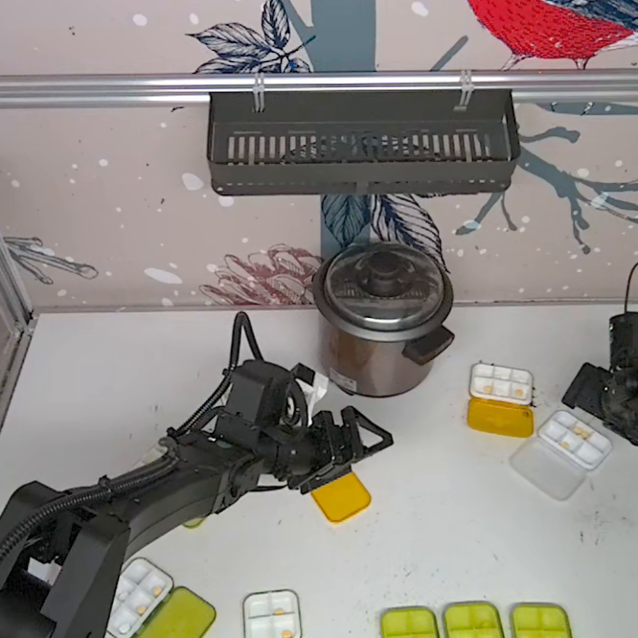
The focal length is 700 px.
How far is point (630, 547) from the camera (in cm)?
95.2
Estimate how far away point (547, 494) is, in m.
1.00
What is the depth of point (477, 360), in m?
1.16
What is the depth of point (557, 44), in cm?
93.5
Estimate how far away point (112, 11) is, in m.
0.91
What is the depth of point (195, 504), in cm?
64.4
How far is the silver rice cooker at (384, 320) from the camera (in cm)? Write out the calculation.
Endpoints: (384, 241), (384, 398)
Actual size ≈ 24.9 cm
Size in pixels = 398 − 241 = 157 px
Depth = focal length × actual size ÷ size in pixels = 700 × 24.9 ÷ 157 = 111.0 cm
